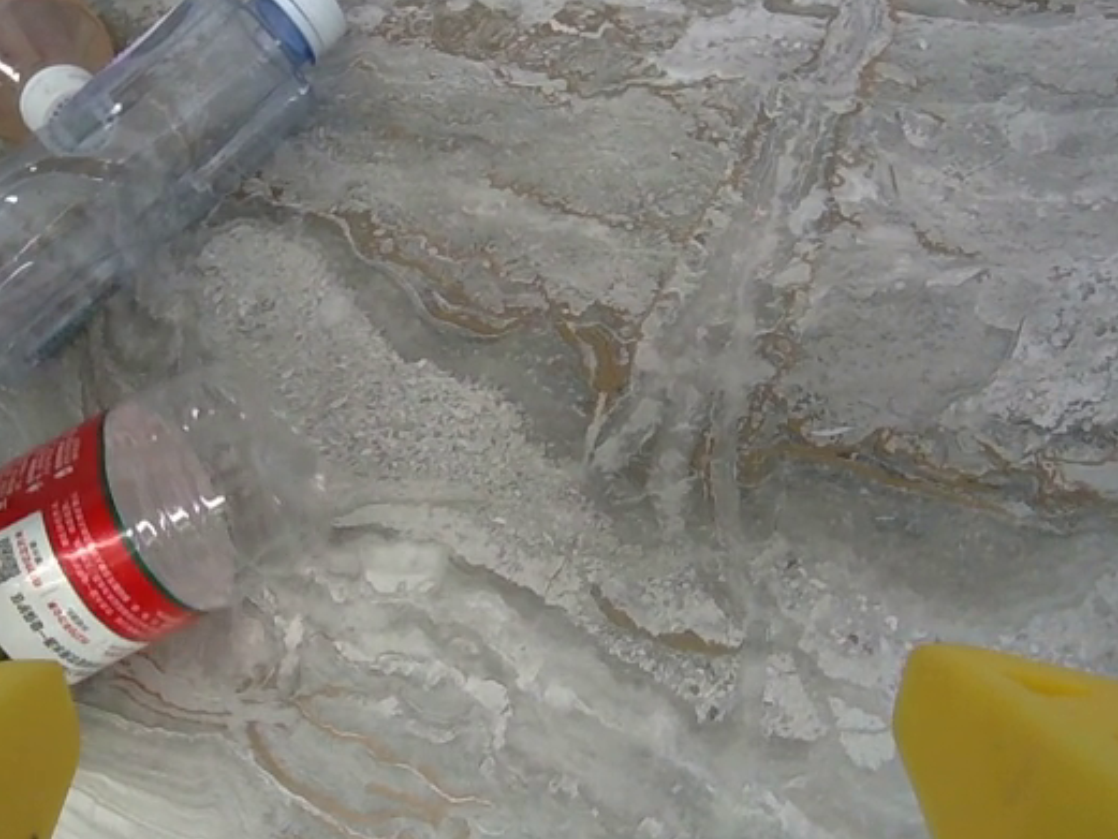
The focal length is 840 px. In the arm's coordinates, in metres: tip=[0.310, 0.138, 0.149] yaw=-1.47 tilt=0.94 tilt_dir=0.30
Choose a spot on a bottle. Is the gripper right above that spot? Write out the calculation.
Bottle: at (9, 41)
Where the gripper would land: (629, 751)
Offset right in the picture: about -0.197 m
Offset up in the picture: about 0.241 m
Picture right, in the arm's axes = (cos(yaw), sin(yaw)) = (cos(-1.47), sin(-1.47)) = (0.101, -0.995)
Picture up, in the arm's axes = (-sin(yaw), cos(yaw)) = (0.995, 0.101)
Move = offset right * picture right + offset up * picture up = -0.197 * (0.101, -0.995) + 0.241 * (0.995, 0.101) = (0.220, 0.220) m
New position = tip + move = (0.310, 0.138) + (0.220, 0.220) = (0.530, 0.358) m
Distance to move = sqrt(0.220^2 + 0.220^2) = 0.311 m
Lined up (within 0.02 m)? 0.311 >= 0.02, so no
